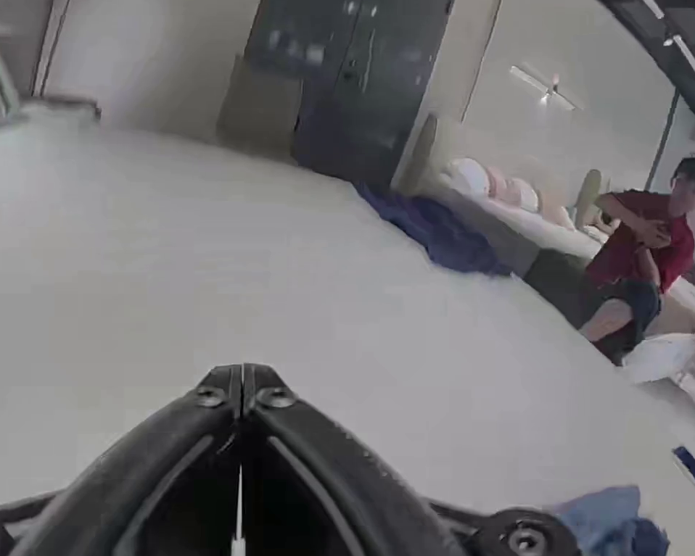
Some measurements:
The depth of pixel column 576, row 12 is 3.21m.
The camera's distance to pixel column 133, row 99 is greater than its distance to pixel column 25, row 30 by 0.77m.
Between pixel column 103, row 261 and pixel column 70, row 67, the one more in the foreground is pixel column 103, row 261.
